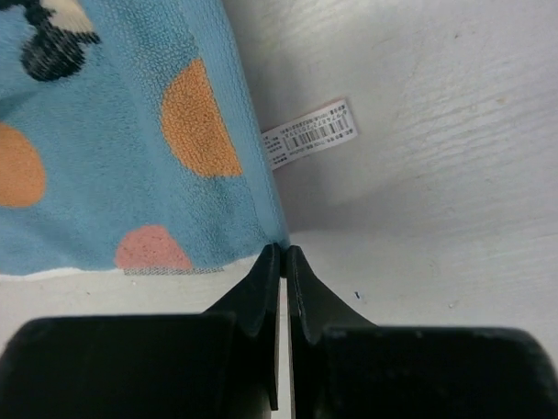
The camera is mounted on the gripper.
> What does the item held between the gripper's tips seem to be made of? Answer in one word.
Fabric
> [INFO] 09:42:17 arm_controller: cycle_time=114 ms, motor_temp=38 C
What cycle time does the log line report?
114 ms
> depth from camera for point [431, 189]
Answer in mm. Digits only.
141
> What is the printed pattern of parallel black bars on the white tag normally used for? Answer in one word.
Scanning
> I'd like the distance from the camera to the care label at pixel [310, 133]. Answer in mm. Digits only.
142
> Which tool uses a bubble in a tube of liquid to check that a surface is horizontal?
A spirit level
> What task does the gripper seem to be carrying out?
Gripping a cloth's corner
